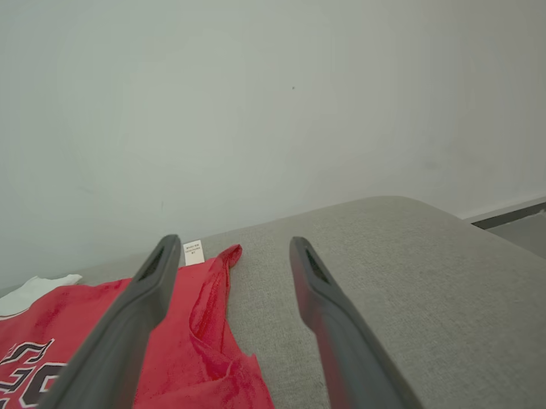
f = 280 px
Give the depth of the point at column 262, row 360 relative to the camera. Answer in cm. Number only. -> 22.9
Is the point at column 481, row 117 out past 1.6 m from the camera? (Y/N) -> N
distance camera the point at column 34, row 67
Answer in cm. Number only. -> 50.1
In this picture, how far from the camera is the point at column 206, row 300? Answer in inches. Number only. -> 10.3
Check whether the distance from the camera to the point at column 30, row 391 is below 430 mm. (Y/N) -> Y
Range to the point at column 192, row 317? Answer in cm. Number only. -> 24.7
